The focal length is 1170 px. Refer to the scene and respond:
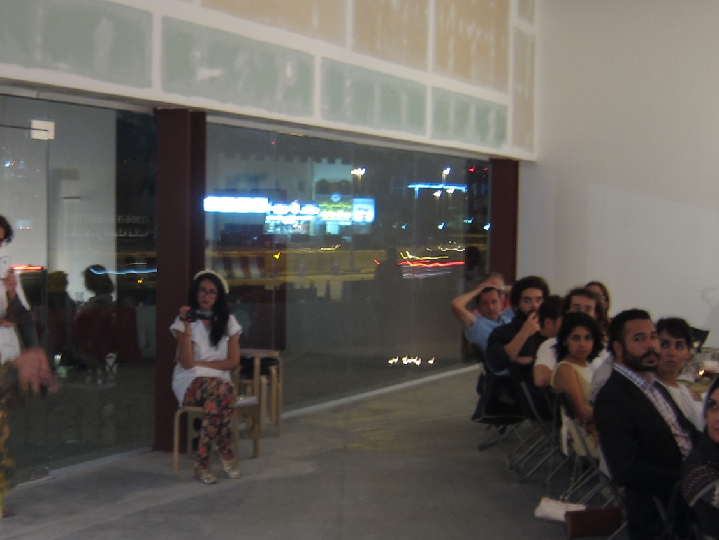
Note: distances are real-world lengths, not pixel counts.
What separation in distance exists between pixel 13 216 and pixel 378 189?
207 inches

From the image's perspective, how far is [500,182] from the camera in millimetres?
15105

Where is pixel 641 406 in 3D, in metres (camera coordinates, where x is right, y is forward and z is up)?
(1.24, 5.33, -0.61)

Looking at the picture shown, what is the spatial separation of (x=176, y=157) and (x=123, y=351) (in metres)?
1.47

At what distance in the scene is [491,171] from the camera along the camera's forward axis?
14963mm

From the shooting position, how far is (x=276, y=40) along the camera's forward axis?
9.44m

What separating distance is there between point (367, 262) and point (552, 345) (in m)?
4.54

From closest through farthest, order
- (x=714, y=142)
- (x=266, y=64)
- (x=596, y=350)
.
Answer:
(x=596, y=350) < (x=266, y=64) < (x=714, y=142)

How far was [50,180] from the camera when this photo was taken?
7.56 metres

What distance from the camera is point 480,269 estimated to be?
14804 millimetres

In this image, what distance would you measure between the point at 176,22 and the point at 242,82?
37.1 inches

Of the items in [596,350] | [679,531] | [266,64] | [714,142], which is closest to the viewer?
[679,531]

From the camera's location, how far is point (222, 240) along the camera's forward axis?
945cm

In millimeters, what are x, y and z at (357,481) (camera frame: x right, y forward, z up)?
(-19, 7789, -1410)

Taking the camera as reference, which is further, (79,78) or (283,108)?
(283,108)

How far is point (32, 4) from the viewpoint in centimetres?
686

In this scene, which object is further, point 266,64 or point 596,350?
point 266,64

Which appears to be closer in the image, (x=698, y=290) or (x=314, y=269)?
(x=314, y=269)

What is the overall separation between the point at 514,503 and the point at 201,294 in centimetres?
243

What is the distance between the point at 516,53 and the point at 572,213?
2.14 metres

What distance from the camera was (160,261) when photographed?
864cm

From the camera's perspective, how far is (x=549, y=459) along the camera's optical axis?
829 cm

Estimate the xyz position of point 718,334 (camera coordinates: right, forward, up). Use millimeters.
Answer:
(4282, 14569, -790)
